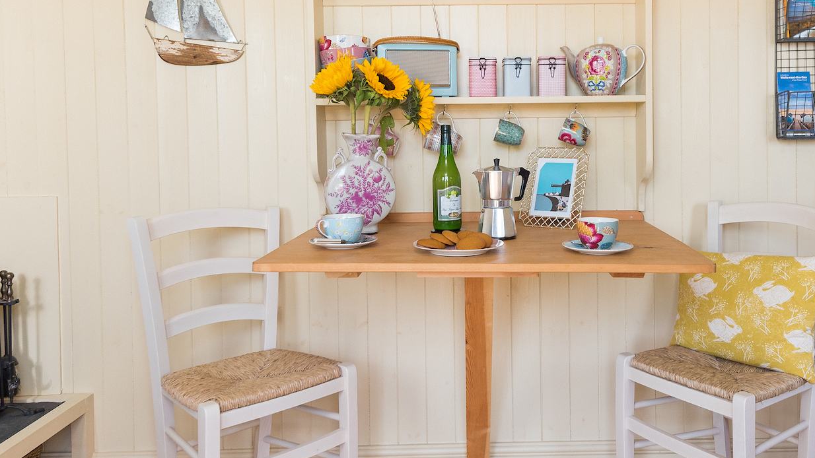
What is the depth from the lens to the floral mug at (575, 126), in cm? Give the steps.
Opposite edges: (577, 110), (564, 142)
True size across the line of sight: about 11.6 cm
Size in pixels = sqrt((577 - 564)^2 + (142 - 110)^2) = 35 px
Focal length: about 670 px
Distance from the camera = focal length * true size / size in pixels = 670 * 11.6 / 35 = 222.1 cm
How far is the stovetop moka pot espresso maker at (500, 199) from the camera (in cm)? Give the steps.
Opposite edges: (498, 158), (498, 238)
True size across the line of sight: about 23.5 cm
Size in pixels = 238 - 158 = 80 px
Distance from the camera = focal length * true size / size in pixels = 670 * 23.5 / 80 = 196.8 cm
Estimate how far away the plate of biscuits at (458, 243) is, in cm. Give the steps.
Opposite edges: (415, 242), (503, 242)
True size across the line of sight: about 23.6 cm
Size in pixels = 503 - 415 = 88 px
Distance from the camera = focal length * true size / size in pixels = 670 * 23.6 / 88 = 179.7 cm
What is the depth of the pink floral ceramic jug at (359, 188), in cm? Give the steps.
Opposite edges: (366, 133), (366, 231)
True size across the line of sight: about 29.5 cm
Size in pixels = 231 - 133 = 98 px
Distance from the camera = focal length * true size / size in pixels = 670 * 29.5 / 98 = 201.7 cm
